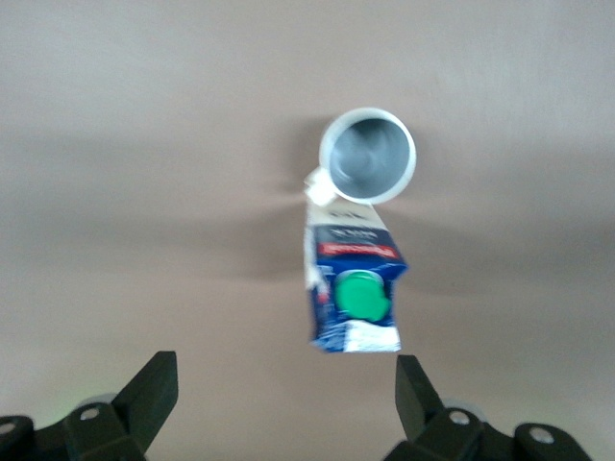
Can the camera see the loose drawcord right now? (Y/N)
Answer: N
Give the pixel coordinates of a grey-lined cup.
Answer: column 368, row 157
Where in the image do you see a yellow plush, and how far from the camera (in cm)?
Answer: No yellow plush in view, so I can't say.
